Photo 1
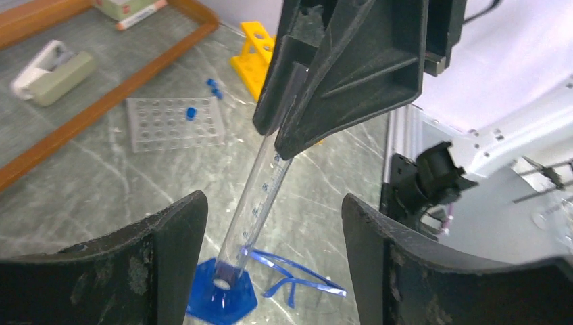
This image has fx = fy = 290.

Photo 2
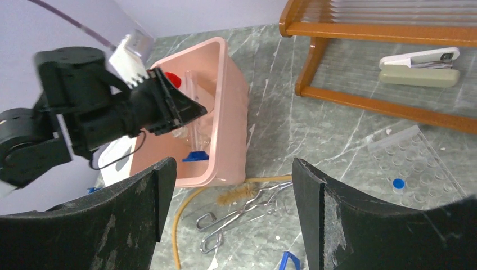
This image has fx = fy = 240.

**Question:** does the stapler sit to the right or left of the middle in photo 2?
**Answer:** right

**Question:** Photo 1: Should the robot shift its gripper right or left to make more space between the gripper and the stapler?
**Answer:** right

